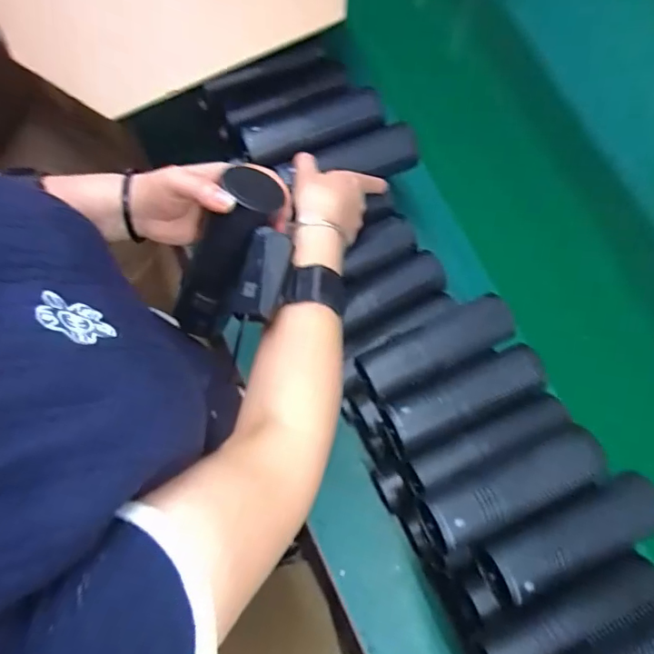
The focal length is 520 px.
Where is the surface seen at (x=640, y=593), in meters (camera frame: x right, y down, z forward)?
(0.255, 0.216, 0.421)

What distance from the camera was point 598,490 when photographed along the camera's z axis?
0.458 metres

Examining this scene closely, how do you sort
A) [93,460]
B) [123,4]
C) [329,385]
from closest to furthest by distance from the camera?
[93,460] < [329,385] < [123,4]

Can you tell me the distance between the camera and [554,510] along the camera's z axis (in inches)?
17.31

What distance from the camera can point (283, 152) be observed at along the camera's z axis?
1.879 feet

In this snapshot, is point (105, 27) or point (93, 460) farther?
point (105, 27)

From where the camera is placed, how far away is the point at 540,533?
1.416ft

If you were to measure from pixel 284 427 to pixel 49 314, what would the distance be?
15.5 cm

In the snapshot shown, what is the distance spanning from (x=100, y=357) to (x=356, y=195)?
0.335 meters

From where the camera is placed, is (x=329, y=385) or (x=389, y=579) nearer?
(x=329, y=385)

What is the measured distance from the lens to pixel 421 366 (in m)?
0.515

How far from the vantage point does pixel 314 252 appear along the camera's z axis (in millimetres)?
445

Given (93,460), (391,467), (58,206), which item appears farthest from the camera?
(391,467)

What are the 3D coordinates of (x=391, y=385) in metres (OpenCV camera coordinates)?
(0.063, 0.058, 0.510)

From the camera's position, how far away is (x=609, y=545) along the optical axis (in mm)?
443

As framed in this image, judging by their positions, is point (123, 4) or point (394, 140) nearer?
point (394, 140)

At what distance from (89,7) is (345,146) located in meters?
0.377

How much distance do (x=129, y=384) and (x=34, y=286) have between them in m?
0.068

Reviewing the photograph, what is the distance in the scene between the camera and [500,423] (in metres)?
0.503

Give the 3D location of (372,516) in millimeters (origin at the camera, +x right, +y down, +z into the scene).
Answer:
(54, 223, 610)

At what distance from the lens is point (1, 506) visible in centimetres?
17.6

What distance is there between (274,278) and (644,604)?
1.284 ft

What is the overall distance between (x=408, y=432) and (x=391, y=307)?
14.9 centimetres
